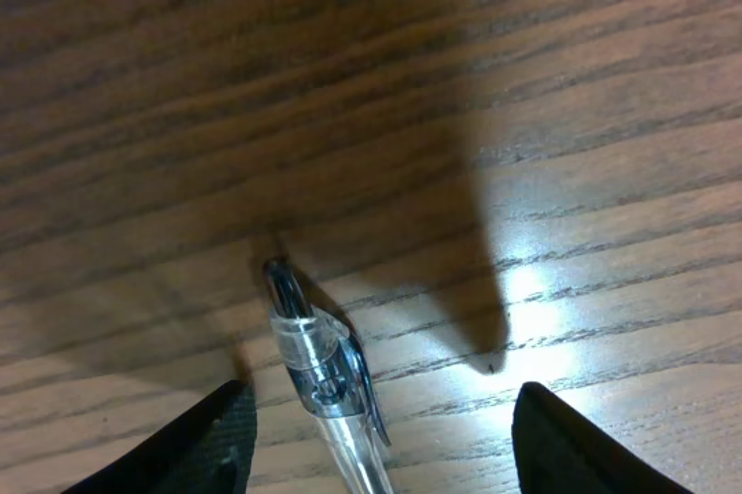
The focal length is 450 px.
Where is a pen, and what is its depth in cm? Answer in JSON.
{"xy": [320, 349], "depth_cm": 8.7}
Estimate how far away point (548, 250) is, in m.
0.087
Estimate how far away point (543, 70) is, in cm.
7.1
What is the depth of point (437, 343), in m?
0.096
